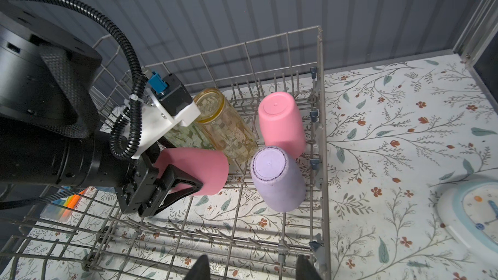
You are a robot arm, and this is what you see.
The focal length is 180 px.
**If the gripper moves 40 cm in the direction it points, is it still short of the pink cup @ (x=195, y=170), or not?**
No.

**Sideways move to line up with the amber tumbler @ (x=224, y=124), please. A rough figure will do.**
Probably 4 cm to the left.

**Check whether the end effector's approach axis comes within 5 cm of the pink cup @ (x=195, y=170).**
No.

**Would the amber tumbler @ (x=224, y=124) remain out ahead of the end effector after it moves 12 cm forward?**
Yes.

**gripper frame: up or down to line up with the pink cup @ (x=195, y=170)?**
Move the gripper down.

